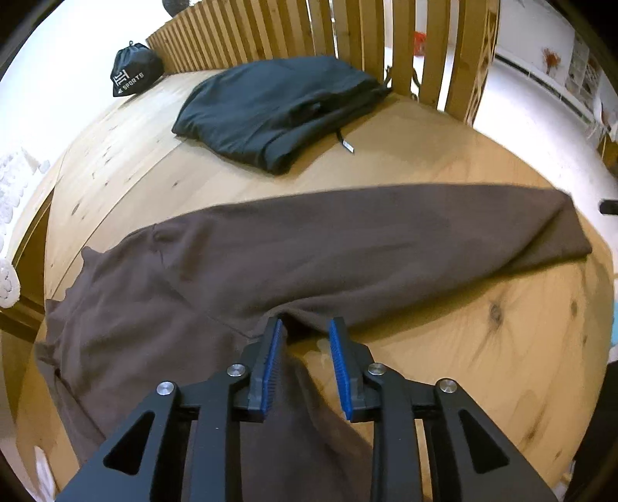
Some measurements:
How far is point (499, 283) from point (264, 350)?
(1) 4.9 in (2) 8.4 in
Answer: 2
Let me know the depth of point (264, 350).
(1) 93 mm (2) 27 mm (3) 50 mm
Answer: 1
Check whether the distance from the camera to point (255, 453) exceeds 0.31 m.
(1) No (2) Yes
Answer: 1
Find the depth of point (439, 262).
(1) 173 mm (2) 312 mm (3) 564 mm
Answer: 1
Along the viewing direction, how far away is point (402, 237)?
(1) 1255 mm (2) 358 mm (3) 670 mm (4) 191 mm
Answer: 4
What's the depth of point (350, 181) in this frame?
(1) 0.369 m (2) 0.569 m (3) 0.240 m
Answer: 3
